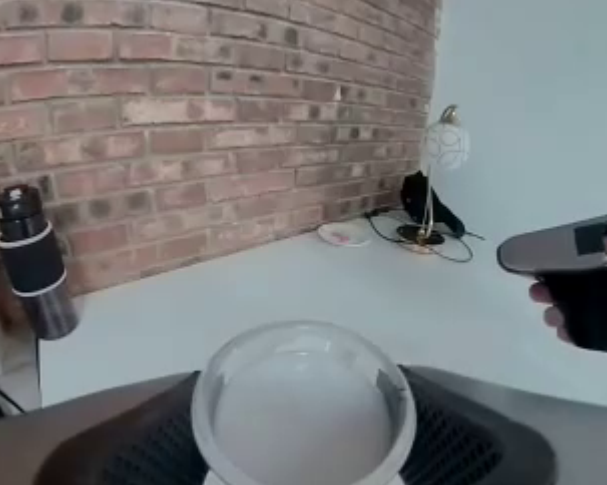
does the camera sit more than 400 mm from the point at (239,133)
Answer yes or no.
Yes

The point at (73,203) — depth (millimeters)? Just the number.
465

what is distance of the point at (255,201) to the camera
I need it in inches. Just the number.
28.7

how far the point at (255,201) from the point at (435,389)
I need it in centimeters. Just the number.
68.8

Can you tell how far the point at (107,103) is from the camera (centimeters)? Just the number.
43.8

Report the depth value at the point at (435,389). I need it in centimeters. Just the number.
7.4

